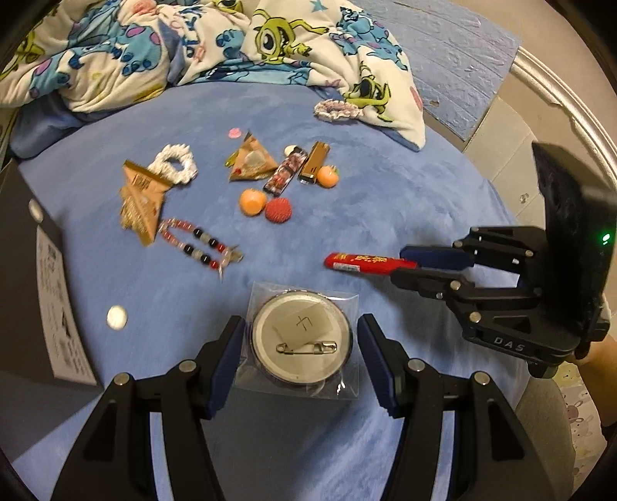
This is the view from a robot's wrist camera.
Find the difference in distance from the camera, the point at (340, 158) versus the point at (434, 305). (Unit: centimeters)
8.5

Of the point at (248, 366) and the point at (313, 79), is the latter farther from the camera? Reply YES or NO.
YES

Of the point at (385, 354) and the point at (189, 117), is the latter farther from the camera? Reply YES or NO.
YES

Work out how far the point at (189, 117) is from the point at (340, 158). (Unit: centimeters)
25.0

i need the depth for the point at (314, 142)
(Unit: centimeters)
29.7

